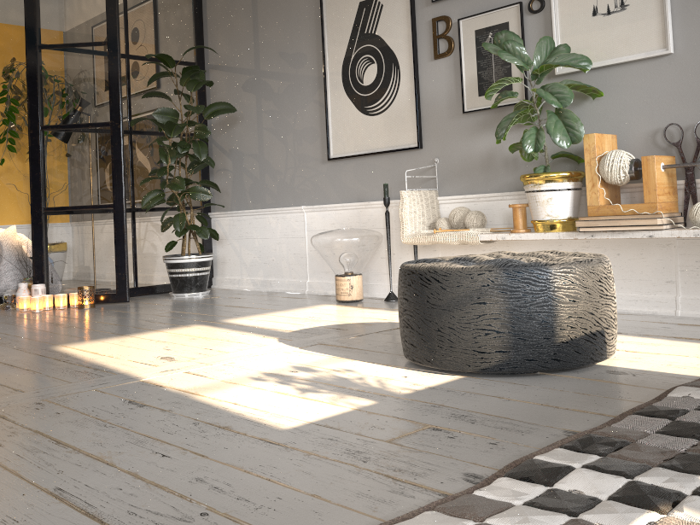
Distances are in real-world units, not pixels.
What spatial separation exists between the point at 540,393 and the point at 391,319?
1.63 m

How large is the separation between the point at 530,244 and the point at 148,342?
6.38 feet

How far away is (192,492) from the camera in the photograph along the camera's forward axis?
4.88 feet

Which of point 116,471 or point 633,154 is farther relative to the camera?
point 633,154

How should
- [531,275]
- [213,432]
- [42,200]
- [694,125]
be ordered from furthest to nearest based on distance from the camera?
[42,200] → [694,125] → [531,275] → [213,432]

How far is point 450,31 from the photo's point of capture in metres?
4.16

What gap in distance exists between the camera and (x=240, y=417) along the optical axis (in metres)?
2.03

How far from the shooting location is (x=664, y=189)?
10.4 feet

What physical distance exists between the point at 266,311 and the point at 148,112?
223cm

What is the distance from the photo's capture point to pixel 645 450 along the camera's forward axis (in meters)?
1.52

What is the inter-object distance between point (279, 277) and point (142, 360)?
2555 millimetres

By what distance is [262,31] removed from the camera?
5.41m

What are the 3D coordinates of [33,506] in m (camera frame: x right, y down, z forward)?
(-0.59, 0.45, 1.46)

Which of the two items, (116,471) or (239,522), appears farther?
(116,471)

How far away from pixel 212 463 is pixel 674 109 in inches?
103

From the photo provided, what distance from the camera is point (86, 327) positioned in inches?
158

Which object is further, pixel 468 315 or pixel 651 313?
pixel 651 313

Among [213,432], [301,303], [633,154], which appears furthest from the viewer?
[301,303]

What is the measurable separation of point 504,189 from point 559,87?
809mm

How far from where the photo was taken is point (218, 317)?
163 inches

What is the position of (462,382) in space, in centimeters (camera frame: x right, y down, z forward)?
(33, 35, 229)

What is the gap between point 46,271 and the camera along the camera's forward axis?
16.9 ft

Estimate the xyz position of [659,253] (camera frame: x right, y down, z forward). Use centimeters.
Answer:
(140, -4, 341)
